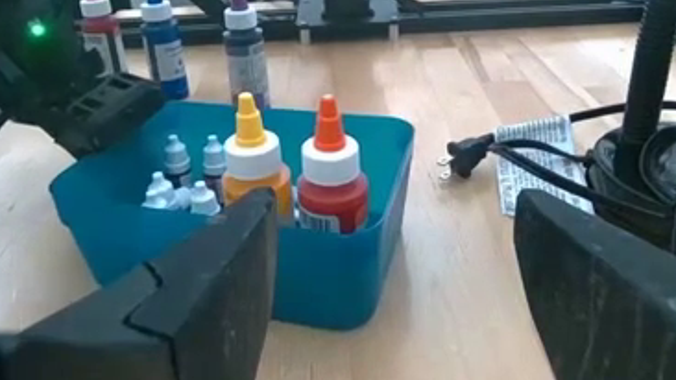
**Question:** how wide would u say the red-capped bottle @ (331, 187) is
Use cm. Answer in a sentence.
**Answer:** The width of the red-capped bottle @ (331, 187) is 2.5 cm.

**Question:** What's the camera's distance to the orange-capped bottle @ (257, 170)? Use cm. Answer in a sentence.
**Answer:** The depth of the orange-capped bottle @ (257, 170) is 28.1 cm.

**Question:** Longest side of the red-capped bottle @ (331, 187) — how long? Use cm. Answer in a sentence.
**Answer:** At its longest, the red-capped bottle @ (331, 187) measures roughly 6.1 cm.

